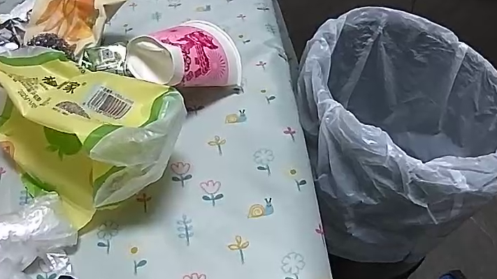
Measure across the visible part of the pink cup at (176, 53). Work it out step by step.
Physical span ≈ 9.9 cm
Edge pixels: (126, 53), (238, 53)
Span in pixels = 238 - 126 = 112 px
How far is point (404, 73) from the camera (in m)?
0.55
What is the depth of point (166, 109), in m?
0.29
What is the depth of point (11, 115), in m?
0.32
